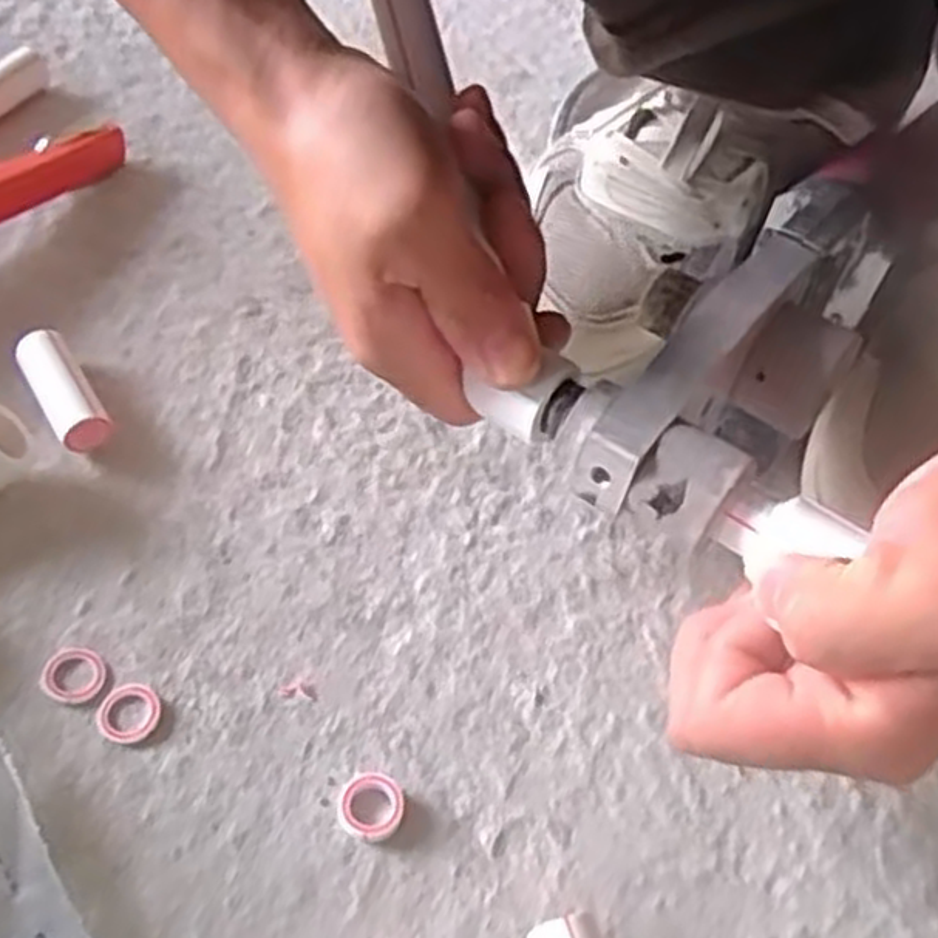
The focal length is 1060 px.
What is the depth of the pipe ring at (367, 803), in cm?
34.1
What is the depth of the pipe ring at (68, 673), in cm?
36.1
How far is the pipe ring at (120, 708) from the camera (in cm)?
35.4
